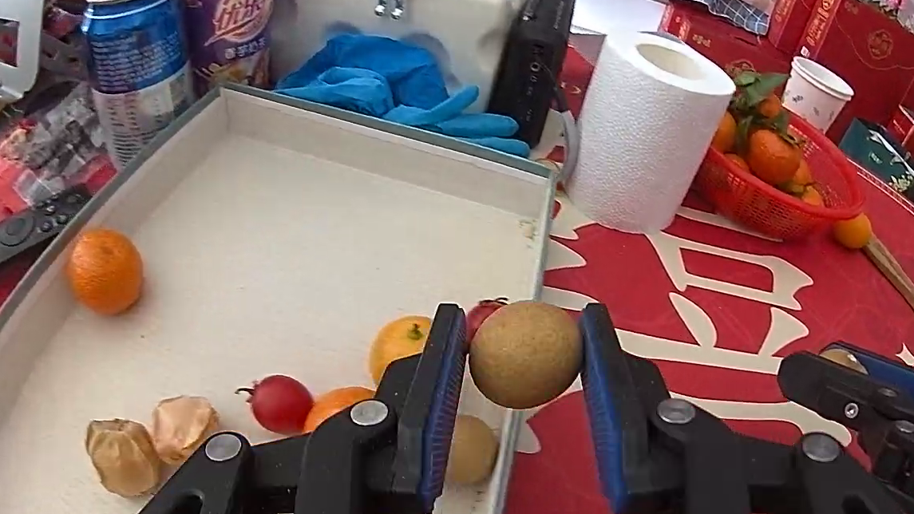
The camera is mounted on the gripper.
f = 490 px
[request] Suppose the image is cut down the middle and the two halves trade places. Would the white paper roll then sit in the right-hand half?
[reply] no
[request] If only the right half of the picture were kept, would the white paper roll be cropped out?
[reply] no
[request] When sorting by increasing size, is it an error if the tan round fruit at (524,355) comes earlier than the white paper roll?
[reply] no
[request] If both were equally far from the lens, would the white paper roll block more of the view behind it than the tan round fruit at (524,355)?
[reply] yes
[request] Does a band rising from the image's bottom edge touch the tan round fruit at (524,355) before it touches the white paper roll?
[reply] yes
